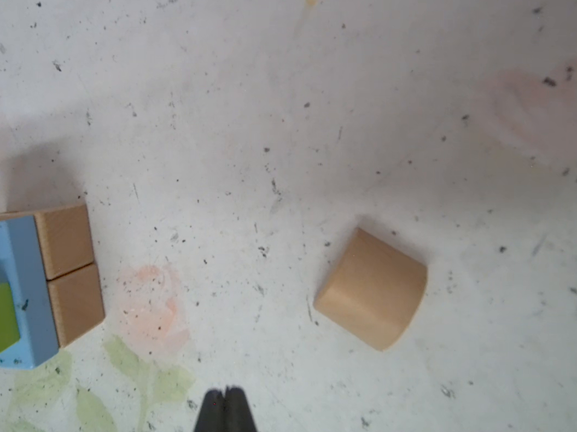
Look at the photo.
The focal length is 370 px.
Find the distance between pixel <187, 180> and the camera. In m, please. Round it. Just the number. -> 0.16
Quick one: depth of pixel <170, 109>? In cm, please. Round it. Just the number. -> 16
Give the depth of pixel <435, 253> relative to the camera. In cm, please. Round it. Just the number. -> 15
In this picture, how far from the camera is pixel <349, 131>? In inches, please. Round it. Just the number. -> 6
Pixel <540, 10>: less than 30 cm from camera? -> Yep
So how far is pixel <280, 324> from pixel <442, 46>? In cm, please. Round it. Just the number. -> 12
